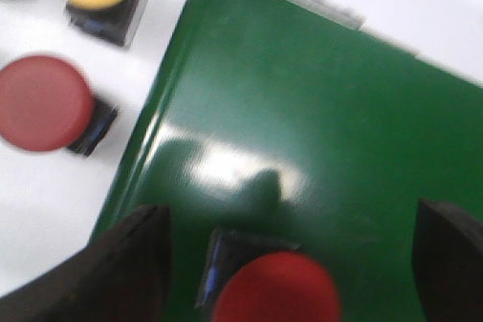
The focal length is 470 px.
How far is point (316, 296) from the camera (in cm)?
12.7
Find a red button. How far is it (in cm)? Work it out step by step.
Pixel: (39, 98)
Edge pixels: (40, 55), (40, 150)
Size in pixels = 150 - 55 = 95 px
Real size ≈ 3.7 cm
Distance = focal length · real size / size in pixels = 470 · 3.7 / 95 = 18.3 cm
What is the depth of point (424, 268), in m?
0.112
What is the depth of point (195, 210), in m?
0.203
